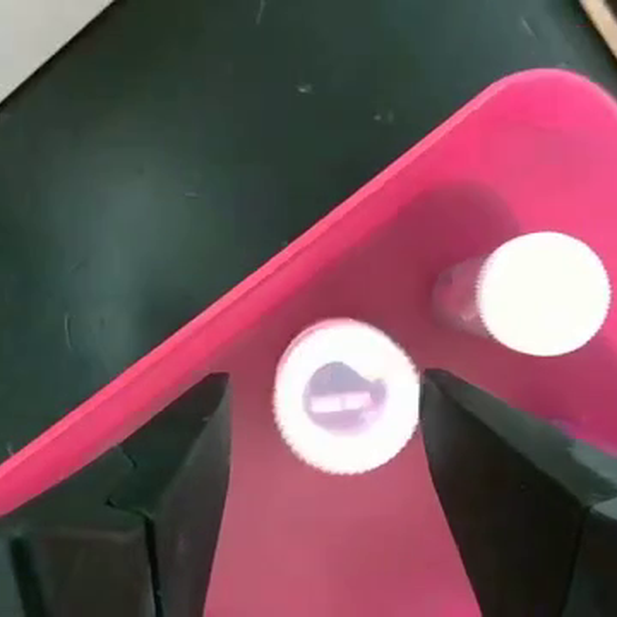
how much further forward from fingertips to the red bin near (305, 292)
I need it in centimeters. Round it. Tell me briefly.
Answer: About 7 cm, forward only.
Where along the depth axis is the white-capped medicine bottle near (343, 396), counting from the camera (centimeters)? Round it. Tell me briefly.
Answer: Somewhere near 11 cm.
